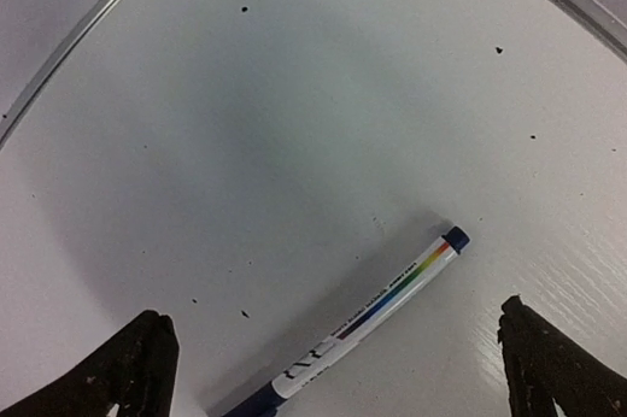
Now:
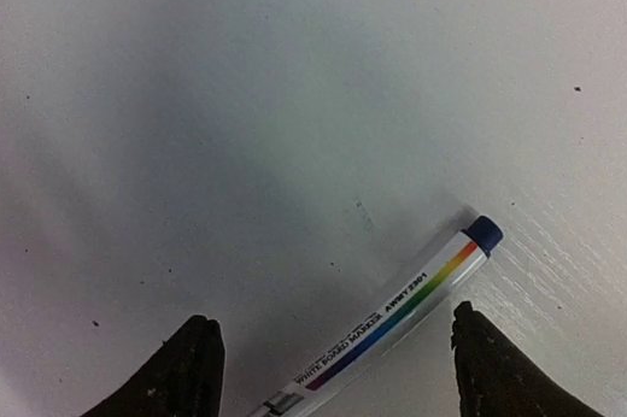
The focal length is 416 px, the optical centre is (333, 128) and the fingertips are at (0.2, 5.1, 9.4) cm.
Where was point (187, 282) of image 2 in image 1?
[262, 270]
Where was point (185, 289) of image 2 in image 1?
[260, 275]
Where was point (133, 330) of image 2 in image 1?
[222, 304]
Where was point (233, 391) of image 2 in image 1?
[288, 343]
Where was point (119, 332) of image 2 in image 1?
[213, 306]
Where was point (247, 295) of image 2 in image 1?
[301, 278]
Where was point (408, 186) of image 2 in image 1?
[406, 205]
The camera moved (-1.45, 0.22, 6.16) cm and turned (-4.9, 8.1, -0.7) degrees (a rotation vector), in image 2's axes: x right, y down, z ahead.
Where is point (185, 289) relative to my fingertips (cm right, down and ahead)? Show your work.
Same point in image 1: (260, 275)
Lens distortion: too large to triangulate
Depth ≈ 10.6 cm
Right of the camera ≈ -4.2 cm
Down from the camera ≈ 4.5 cm
From the fingertips = (right, down, depth) − fingertips = (-4.2, 4.5, 10.6) − (0.2, 5.1, 9.4) = (-4.4, -0.6, 1.2) cm
Between the fingers? maybe
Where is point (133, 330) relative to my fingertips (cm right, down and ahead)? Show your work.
Same point in image 1: (222, 304)
Lens distortion: too large to triangulate
Depth ≈ 10.3 cm
Right of the camera ≈ -5.9 cm
Down from the camera ≈ 6.0 cm
From the fingertips = (right, down, depth) − fingertips = (-5.9, 6.0, 10.3) − (0.2, 5.1, 9.4) = (-6.1, 0.9, 0.9) cm
Between the fingers? no
